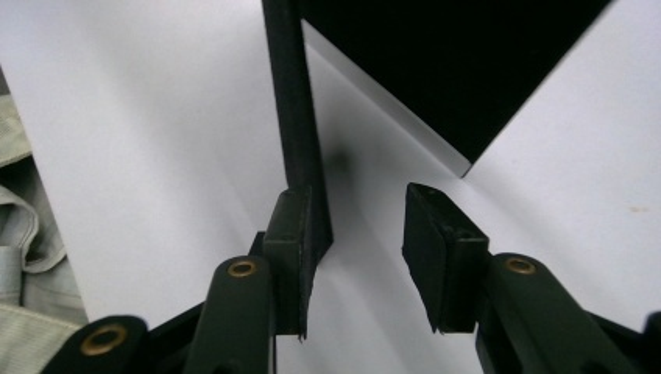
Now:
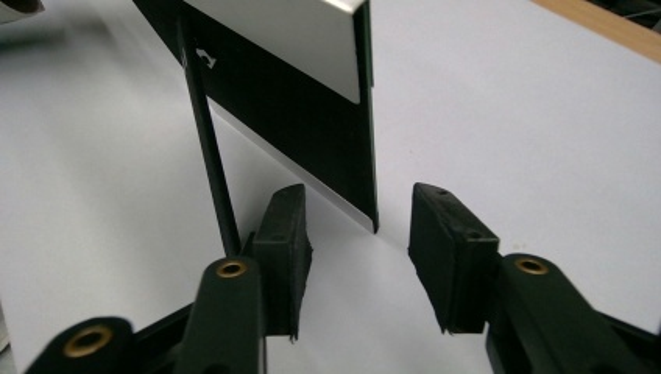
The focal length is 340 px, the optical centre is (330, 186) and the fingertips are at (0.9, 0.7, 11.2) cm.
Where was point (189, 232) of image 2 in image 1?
[249, 157]
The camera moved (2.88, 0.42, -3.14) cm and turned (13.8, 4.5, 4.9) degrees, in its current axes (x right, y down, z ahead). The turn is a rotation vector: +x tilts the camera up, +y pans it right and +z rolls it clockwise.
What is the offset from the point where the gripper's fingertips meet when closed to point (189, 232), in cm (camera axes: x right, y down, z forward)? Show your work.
In image 1: (249, 157)
Lens distortion: small
Without the rotation = (249, 157) rotated by (-13.8, -4.5, -4.9) degrees = (220, 248)
Shift in x = 220 − 189 = 31 px
Pixels from centre = 220 − 330 = -110 px
Depth = (focal length × move right − pixels from centre × move ahead) ÷ shift = (340 × 2.88 − (-110) × (-3.14)) ÷ 31 = (979.2 − 345.4) ÷ 31 = 633.8 ÷ 31 = 20.4 cm
Right of the camera = (x − centre x) × depth ÷ focal length = (189 − 330) × 20.4 ÷ 340 = -8.5 cm
Down from the camera = (y − centre y) × depth ÷ focal length = (232 − 186) × 20.4 ÷ 340 = 2.8 cm
Offset = (right, down, depth) − fingertips = (-8.5, 2.8, 20.4) − (0.9, 0.7, 11.2) = (-9.4, 2.1, 9.2) cm
Is that point where the fingertips would close? no
